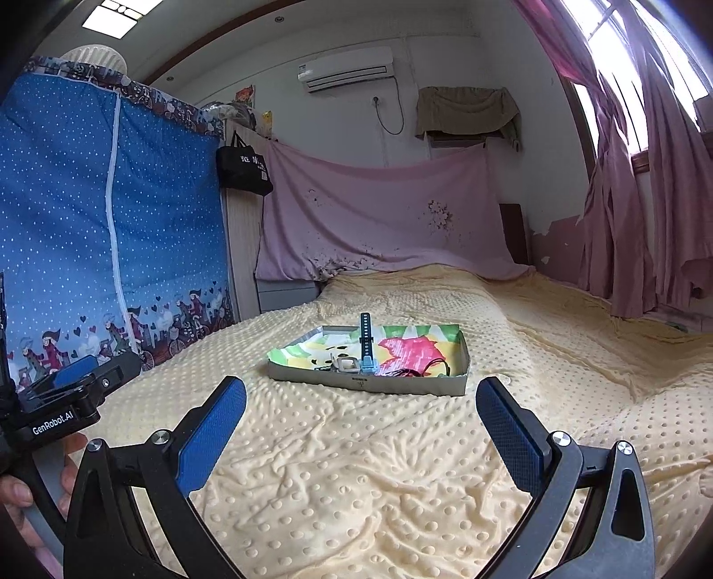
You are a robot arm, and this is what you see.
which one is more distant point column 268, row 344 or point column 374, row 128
Point column 374, row 128

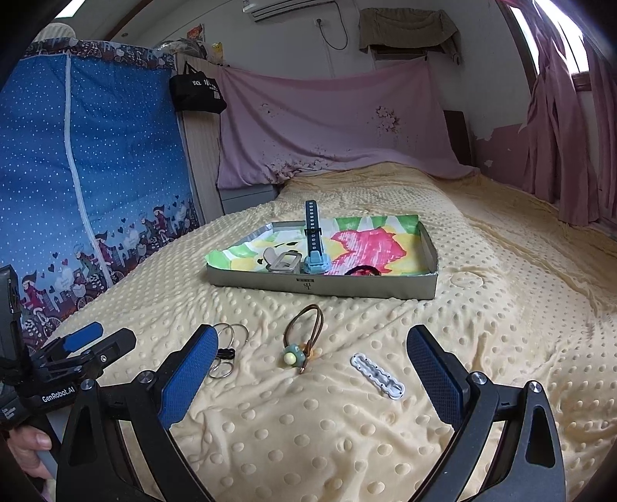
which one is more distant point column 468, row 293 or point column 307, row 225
Point column 307, row 225

